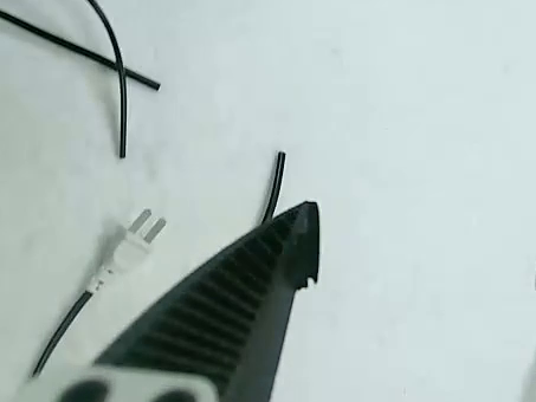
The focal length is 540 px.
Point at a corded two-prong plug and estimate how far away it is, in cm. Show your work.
Pixel: (130, 252)
Edge pixels: (114, 247), (139, 264)
Span in pixels = √((139 - 114)² + (264 - 247)²) = 30 px
True span ≈ 1.7 cm
Depth = focal length · true span / span in pixels = 540 · 1.7 / 30 = 30.6 cm
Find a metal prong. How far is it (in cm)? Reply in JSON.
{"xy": [159, 224], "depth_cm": 32.4}
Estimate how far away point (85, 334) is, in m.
0.300
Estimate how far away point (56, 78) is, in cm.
32.1
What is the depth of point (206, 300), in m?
0.095
